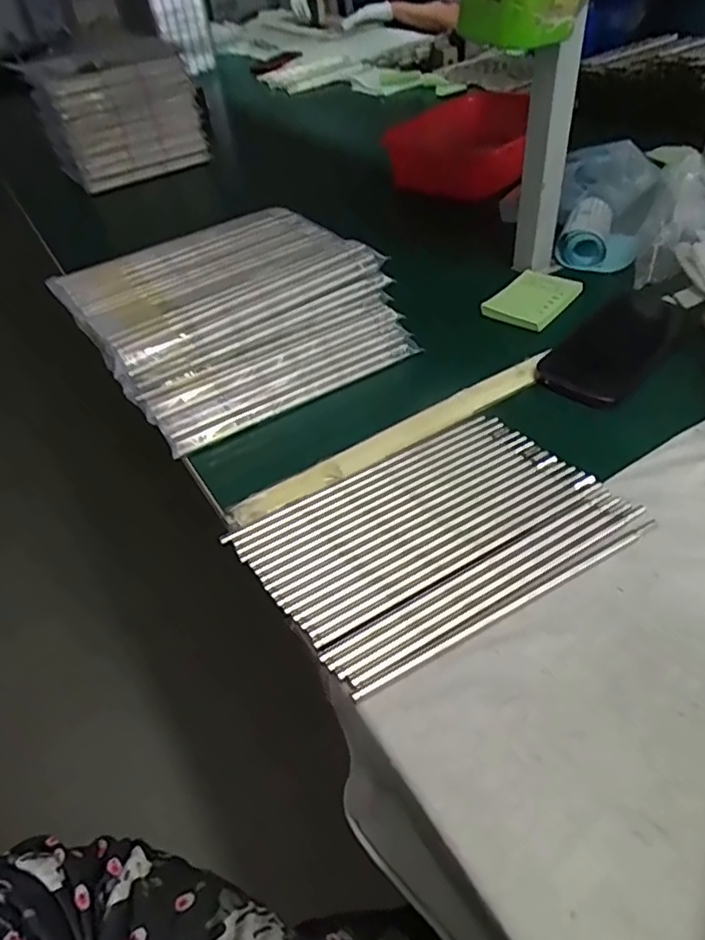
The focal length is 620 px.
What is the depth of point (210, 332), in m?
0.537
